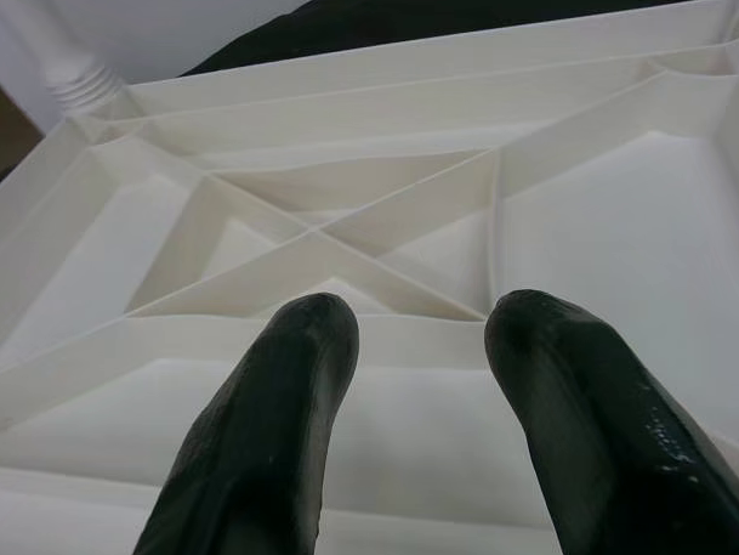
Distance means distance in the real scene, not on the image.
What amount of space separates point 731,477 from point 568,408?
0.019 m

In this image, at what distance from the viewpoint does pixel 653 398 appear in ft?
0.199

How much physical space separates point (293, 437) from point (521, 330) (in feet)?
0.144

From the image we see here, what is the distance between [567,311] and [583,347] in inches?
0.50

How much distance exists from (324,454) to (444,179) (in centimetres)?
15.7

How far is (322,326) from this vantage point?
3.22 inches

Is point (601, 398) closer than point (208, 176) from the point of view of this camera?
Yes

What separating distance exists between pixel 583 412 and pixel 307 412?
0.036m

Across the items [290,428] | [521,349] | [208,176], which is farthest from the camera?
[208,176]

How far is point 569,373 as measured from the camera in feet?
0.220

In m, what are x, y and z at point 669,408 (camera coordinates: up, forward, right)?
(-0.016, 0.060, 0.038)

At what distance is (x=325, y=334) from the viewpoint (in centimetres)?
8.0

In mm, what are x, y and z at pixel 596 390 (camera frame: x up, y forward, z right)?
(-15, 63, 30)

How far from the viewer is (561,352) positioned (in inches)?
2.76

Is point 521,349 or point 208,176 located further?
point 208,176

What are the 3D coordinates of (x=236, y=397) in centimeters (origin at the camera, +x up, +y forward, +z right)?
(-1.6, 6.4, -1.7)

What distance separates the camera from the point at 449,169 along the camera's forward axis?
8.14 inches

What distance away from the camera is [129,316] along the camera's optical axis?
0.188m

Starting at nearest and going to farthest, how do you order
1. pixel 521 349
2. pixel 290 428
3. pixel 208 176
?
pixel 290 428 < pixel 521 349 < pixel 208 176

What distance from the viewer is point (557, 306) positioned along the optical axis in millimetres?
83

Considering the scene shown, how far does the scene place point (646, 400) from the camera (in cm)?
6.0

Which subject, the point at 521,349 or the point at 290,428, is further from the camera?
the point at 521,349
